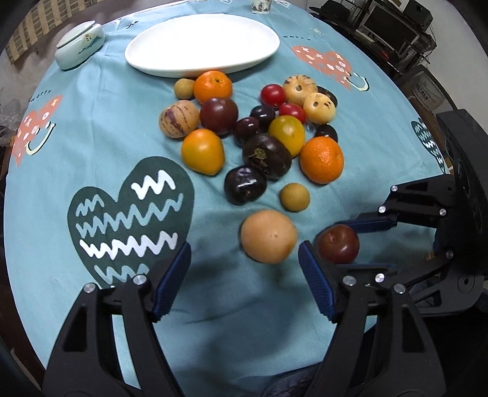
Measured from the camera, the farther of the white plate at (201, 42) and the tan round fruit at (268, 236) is the white plate.
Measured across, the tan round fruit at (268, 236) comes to 4.4 cm.
